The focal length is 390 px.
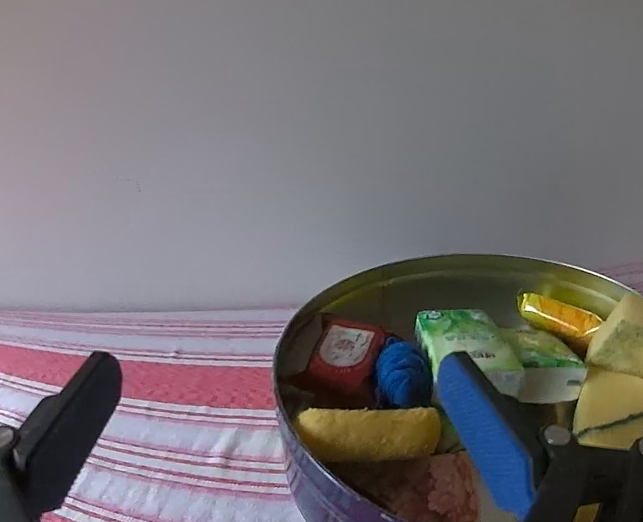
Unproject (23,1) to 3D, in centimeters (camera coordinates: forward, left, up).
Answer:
(25.9, 33.3, 29.9)

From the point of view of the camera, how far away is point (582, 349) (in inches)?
8.42

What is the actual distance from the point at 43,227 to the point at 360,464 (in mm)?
426

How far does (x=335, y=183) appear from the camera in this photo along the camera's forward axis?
0.34m

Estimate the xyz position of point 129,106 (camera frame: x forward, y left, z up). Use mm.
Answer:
(317, 185, 151)

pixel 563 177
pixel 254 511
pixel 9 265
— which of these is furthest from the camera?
pixel 9 265

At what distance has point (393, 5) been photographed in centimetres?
27.9

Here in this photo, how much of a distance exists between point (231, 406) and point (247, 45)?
11.78 inches

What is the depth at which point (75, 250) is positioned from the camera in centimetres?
37.6

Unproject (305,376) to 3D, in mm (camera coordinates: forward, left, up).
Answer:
(209, 8, -65)

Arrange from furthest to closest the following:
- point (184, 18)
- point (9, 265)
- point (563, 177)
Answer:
point (9, 265), point (563, 177), point (184, 18)

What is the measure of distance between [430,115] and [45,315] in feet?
1.64

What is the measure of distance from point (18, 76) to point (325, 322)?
43.0 cm

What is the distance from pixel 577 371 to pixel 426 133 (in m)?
0.24

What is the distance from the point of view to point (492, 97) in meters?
0.31

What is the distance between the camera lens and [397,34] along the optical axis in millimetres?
290

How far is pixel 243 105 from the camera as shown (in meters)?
0.32

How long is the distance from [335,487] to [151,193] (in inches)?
12.86

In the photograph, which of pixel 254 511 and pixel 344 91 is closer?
pixel 254 511

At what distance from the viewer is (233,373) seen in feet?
0.95

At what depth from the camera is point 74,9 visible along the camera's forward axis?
0.27m

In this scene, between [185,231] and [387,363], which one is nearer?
[387,363]

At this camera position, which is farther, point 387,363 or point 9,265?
point 9,265
